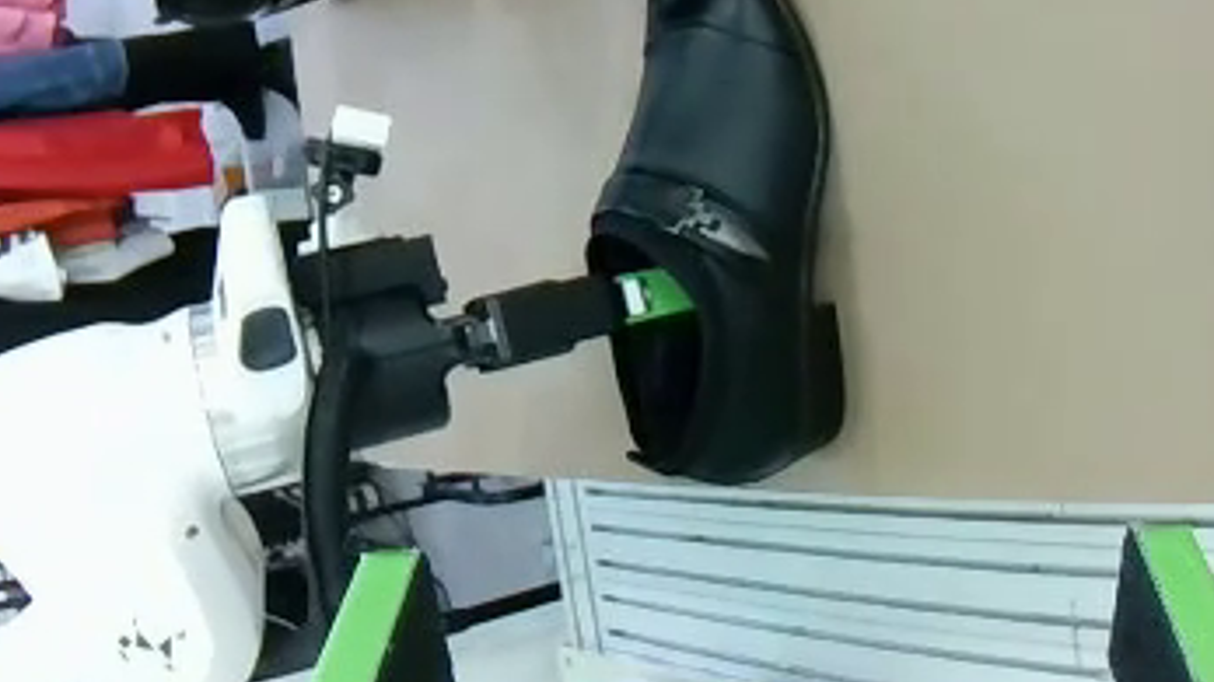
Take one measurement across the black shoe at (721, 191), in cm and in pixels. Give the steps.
Physical size ≈ 9.9 cm
Edge pixels: (599, 199), (819, 186)
Size in pixels = √((819 - 599)² + (199 - 186)²) = 220 px
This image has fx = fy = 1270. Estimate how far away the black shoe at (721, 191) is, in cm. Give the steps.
Distance from the camera = focal length × physical size / size in pixels = 1270 × 9.9 / 220 = 57.1 cm
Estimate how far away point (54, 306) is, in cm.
175.4
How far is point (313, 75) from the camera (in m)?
1.003
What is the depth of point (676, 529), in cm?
94.0
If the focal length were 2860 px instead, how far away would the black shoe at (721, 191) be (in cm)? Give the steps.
Distance from the camera = focal length × physical size / size in pixels = 2860 × 9.9 / 220 = 128.7 cm
